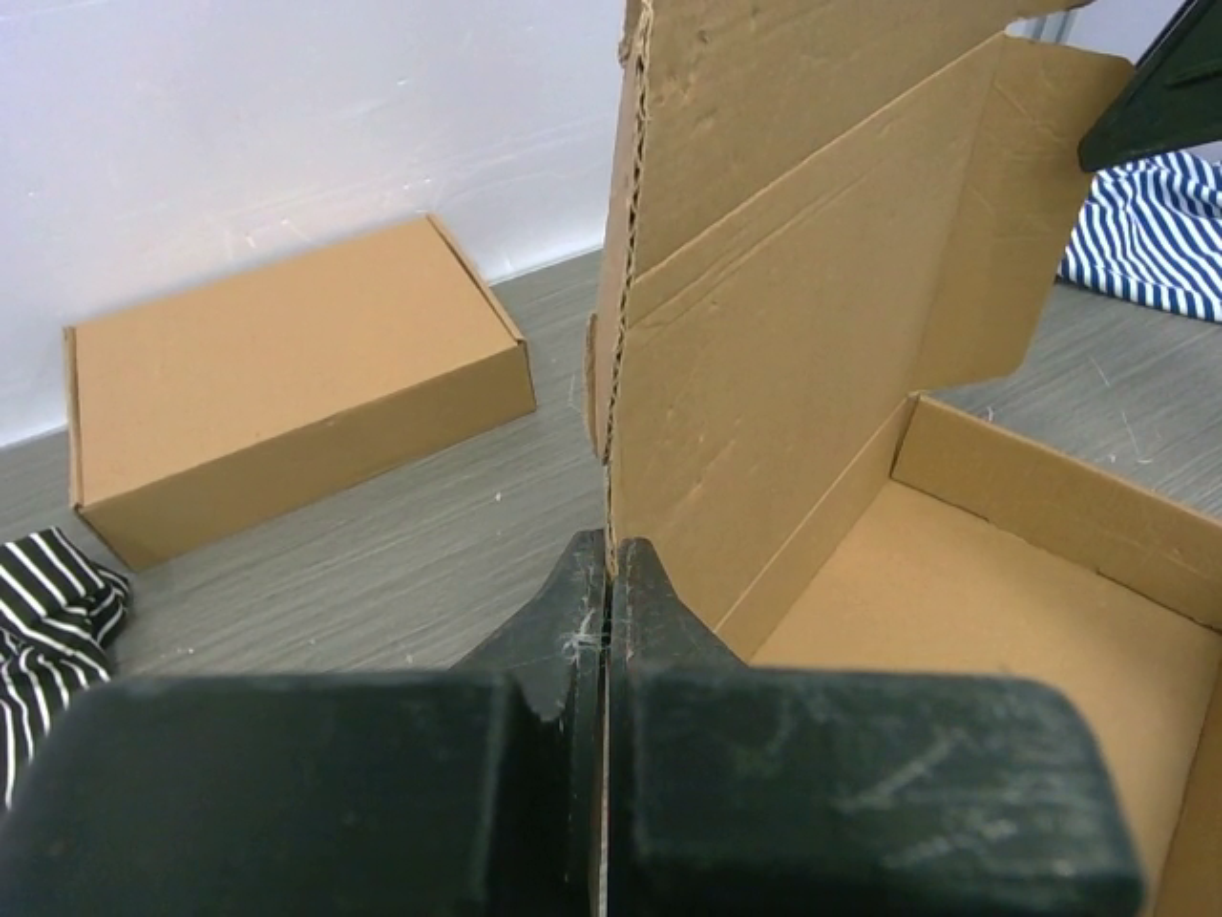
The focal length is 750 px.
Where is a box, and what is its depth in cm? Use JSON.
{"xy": [235, 400], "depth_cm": 43.8}
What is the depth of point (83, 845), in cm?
3.1
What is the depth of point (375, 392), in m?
0.436
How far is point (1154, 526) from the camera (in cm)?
35.7
